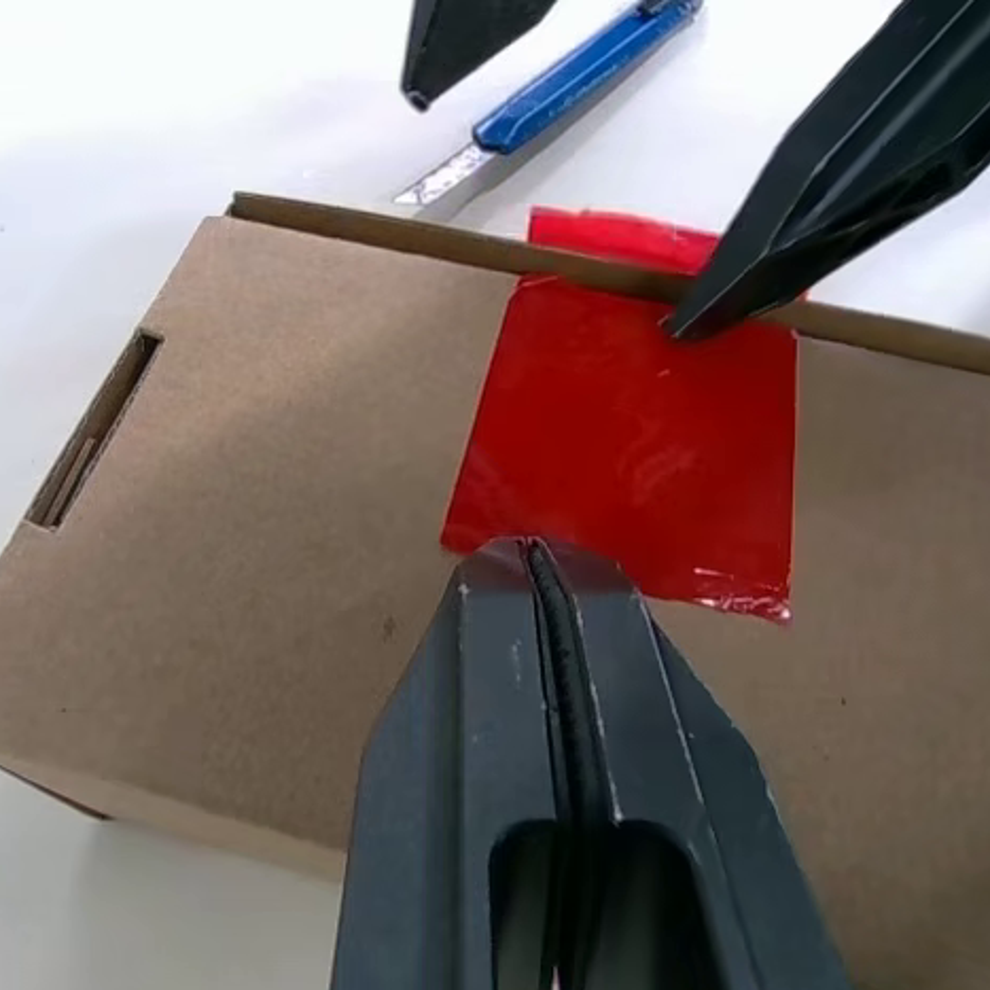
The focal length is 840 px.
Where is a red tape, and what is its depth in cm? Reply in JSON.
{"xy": [641, 444], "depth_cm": 11.5}
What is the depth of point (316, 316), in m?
0.121
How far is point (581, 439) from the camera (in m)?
0.115
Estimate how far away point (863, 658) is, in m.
0.100
